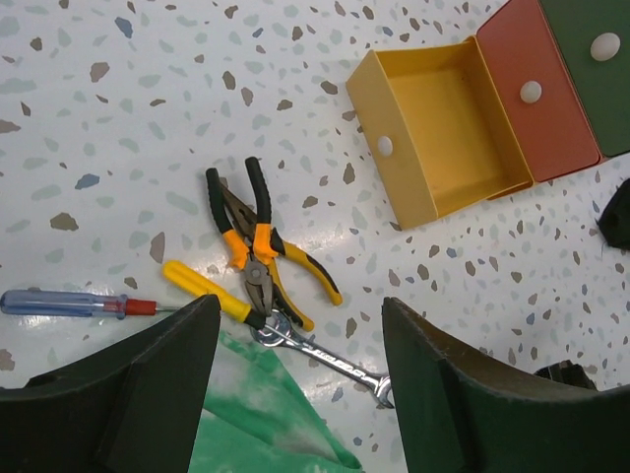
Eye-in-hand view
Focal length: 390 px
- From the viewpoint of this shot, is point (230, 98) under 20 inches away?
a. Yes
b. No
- a
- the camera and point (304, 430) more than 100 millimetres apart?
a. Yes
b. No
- a
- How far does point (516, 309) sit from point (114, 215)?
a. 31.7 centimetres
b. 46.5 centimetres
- b
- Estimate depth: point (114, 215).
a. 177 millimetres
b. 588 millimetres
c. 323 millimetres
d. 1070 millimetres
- c
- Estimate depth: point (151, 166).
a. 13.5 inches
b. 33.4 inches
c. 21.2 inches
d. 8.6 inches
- a
